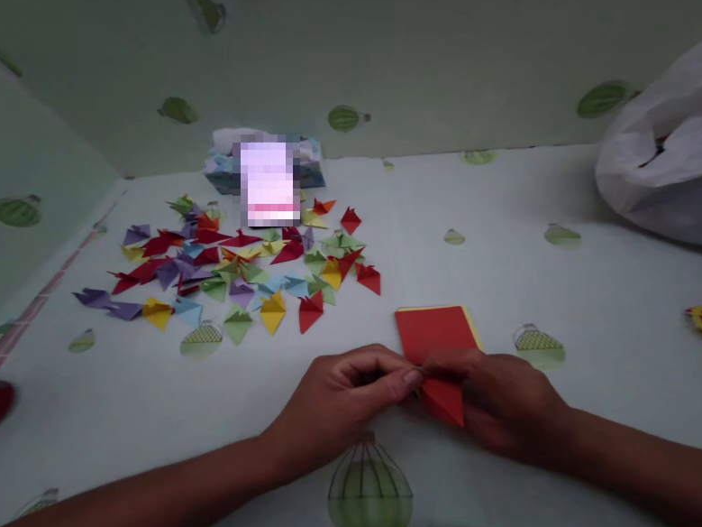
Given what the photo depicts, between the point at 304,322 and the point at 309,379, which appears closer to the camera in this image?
the point at 309,379

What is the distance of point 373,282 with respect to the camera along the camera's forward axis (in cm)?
32.8

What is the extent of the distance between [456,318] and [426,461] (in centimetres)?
15.8

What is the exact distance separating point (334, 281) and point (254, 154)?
0.299 m

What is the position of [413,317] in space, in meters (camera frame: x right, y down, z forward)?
(0.065, 0.075, 0.291)

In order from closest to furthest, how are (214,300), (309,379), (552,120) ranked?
(309,379), (214,300), (552,120)

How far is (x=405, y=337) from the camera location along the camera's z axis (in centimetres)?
28.1

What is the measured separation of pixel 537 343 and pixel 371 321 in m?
0.166

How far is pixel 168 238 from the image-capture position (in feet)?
1.295

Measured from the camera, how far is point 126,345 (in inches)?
11.92

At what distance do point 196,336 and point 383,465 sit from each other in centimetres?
23.9

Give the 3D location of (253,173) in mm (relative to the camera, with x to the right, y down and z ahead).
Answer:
(-151, -185, 440)

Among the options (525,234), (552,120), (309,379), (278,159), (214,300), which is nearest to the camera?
(309,379)

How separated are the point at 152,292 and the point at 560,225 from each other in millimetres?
540

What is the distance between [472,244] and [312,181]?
0.897 feet

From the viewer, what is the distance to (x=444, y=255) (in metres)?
0.355

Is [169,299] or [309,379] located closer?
[309,379]

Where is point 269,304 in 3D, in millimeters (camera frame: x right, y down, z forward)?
(-90, 60, 309)

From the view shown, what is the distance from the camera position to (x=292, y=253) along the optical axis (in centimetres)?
37.0

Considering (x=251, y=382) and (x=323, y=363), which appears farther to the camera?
(x=251, y=382)

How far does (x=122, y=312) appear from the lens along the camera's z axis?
12.86 inches

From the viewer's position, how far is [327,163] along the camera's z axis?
503mm

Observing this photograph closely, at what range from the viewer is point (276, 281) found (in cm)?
34.2
